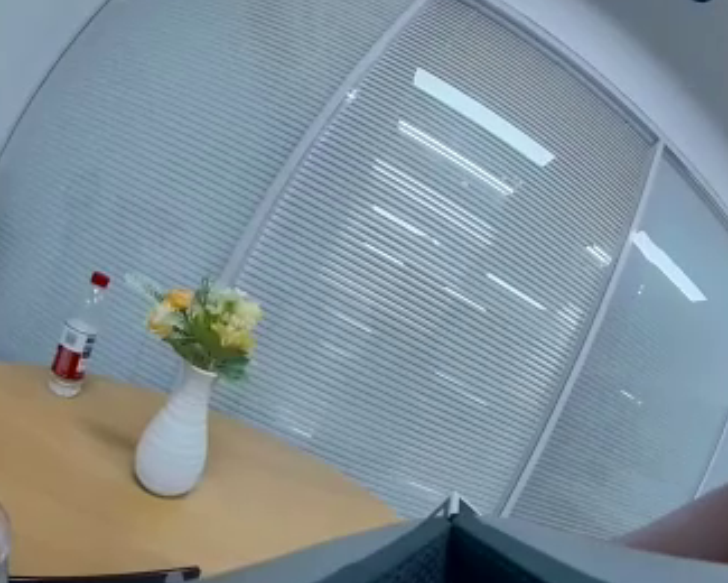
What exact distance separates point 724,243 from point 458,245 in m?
1.430

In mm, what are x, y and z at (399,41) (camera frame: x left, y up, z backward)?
(-85, 860, -1051)

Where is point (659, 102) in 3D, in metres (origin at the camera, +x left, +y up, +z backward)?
(-1.276, 0.940, -1.101)

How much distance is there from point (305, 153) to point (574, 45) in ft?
3.869

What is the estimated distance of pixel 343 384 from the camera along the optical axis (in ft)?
3.113

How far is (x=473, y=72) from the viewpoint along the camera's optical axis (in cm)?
105.7

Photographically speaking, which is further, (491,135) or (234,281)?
(491,135)

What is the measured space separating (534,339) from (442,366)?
324mm

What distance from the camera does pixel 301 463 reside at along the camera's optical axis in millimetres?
776

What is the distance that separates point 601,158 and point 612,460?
3.895 ft

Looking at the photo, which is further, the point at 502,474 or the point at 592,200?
the point at 592,200

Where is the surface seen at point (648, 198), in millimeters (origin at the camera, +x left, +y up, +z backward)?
(-1092, 415, -1038)

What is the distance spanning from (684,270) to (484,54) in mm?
1192

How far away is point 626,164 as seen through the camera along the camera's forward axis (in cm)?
106.0

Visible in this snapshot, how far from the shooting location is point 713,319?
1.033 metres

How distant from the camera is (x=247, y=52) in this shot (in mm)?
1023

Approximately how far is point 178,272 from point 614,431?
157.2 cm

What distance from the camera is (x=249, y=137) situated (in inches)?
39.20

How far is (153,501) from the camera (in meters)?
0.414

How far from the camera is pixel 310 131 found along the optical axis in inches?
39.29

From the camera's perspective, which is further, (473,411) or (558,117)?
(558,117)
